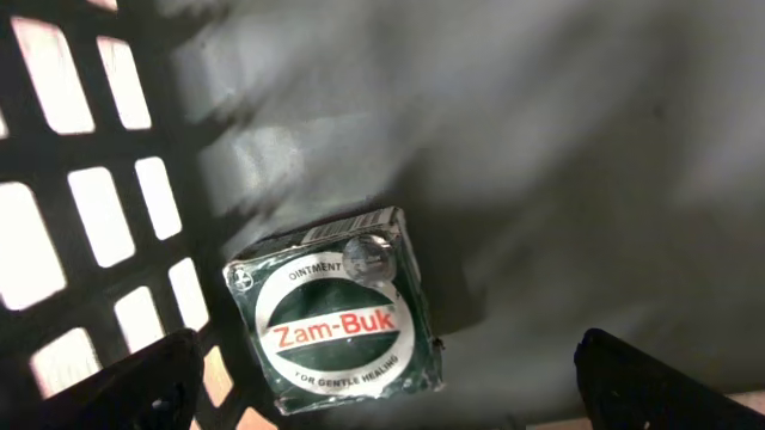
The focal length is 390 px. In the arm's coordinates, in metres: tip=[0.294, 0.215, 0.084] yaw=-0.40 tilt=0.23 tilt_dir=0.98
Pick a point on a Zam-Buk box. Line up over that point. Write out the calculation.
Zam-Buk box: pixel (336, 315)
Spot straight below the gripper: (377, 293)
Gap right in the picture ≈ -0.014 m
Gap up in the picture ≈ -0.009 m
Picture right, in the arm's axes = (cos(yaw), sin(yaw)) = (cos(-0.40), sin(-0.40)) = (0.921, -0.389)
Picture up, in the arm's axes = (-sin(yaw), cos(yaw)) = (0.389, 0.921)
Move = gap right × picture right + gap up × picture up = -0.014 × (0.921, -0.389) + (-0.009) × (0.389, 0.921) = (-0.016, -0.003) m
New position = tip + move = (0.294, 0.215) + (-0.016, -0.003) = (0.278, 0.212) m
Length of the move = √((-0.016)² + (-0.003)²) = 0.016 m
Lined up before moving (within 0.02 m)? 0.016 < 0.02, so yes
